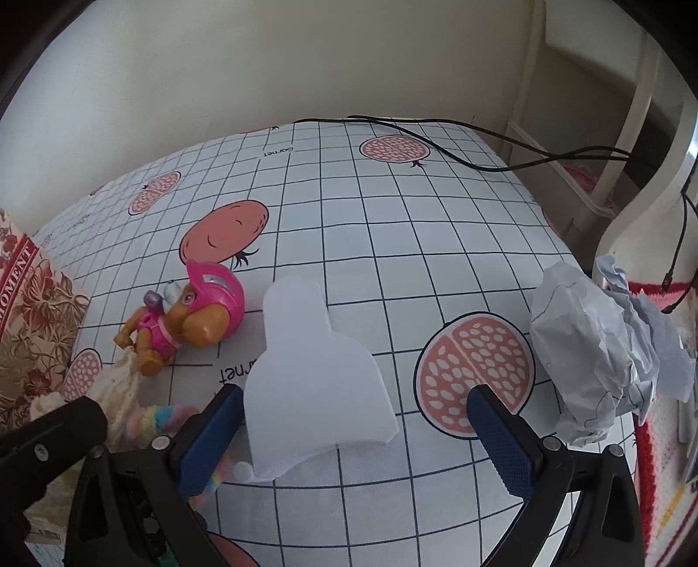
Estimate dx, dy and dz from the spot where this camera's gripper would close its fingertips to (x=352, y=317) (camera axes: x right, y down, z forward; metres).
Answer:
(-0.002, -0.032, 0.006)

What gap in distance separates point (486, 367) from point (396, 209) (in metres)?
0.12

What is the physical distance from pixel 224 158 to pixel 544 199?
388 mm

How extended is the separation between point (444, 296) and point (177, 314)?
0.13 meters

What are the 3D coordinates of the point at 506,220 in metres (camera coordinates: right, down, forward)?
(0.117, -0.068, 0.175)

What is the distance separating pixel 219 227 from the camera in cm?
17.2

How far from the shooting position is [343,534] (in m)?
0.08

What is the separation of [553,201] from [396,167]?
21.6cm

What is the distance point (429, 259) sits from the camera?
0.15 m

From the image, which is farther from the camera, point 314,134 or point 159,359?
point 314,134

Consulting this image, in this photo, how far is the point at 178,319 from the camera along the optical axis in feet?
0.33

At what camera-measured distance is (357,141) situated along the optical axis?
0.759 feet

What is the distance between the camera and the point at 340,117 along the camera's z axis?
301 millimetres

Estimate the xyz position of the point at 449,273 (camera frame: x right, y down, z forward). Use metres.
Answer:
(0.055, -0.021, 0.148)

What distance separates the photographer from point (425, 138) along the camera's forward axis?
227mm

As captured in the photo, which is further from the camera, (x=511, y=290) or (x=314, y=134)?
(x=314, y=134)

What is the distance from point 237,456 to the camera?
0.329 ft

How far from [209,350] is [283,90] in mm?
335

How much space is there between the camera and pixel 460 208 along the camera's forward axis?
0.18 m

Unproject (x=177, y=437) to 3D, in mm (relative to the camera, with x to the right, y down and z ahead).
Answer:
(-58, 42, 68)

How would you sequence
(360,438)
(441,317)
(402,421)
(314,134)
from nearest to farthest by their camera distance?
(360,438)
(402,421)
(441,317)
(314,134)

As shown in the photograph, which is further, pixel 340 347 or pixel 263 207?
pixel 263 207

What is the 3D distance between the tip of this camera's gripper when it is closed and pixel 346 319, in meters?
0.03

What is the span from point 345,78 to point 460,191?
232 millimetres

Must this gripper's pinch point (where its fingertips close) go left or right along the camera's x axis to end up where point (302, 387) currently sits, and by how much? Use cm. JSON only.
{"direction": "left", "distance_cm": 2.0}

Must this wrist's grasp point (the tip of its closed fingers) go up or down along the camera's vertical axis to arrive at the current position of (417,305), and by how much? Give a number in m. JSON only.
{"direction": "up", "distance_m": 0.038}

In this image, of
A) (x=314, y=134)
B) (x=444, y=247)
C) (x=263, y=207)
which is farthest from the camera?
(x=314, y=134)
